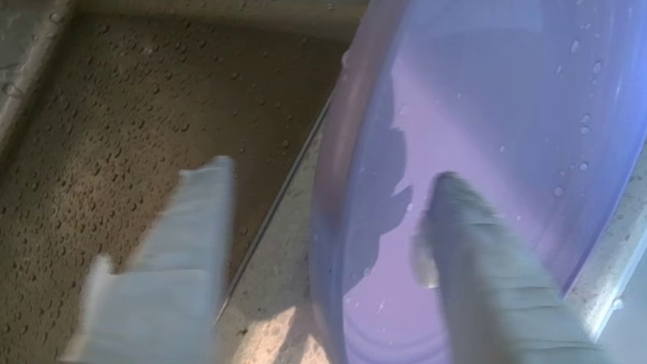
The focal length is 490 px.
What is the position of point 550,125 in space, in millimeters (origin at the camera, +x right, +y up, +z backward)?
(77, 19, -176)

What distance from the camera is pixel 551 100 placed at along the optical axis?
0.172 metres

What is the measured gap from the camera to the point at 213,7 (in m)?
0.205

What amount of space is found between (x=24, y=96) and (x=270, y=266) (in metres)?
0.224

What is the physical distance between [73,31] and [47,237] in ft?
0.414

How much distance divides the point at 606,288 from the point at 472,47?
18.2cm

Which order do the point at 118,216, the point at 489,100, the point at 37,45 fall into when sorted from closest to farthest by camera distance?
the point at 489,100 → the point at 118,216 → the point at 37,45

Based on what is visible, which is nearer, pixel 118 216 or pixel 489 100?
pixel 489 100

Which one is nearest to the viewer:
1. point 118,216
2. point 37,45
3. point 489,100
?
point 489,100

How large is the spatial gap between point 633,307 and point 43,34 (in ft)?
1.168

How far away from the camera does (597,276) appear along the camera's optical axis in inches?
10.31

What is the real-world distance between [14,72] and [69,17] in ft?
0.151

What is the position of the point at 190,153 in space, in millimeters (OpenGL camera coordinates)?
(-53, 11, -190)

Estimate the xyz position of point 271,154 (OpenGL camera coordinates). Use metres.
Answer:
(-0.018, 0.009, -0.165)

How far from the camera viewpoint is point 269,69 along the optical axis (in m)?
0.179

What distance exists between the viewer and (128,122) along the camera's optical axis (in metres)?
0.219

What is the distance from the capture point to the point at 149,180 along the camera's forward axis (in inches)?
7.87

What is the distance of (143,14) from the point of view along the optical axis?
23.9 cm

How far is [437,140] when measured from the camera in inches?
5.82

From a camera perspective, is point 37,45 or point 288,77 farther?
point 37,45

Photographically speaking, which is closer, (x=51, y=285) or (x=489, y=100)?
(x=489, y=100)

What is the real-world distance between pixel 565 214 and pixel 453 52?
0.316 feet

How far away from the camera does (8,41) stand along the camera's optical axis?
0.273 m
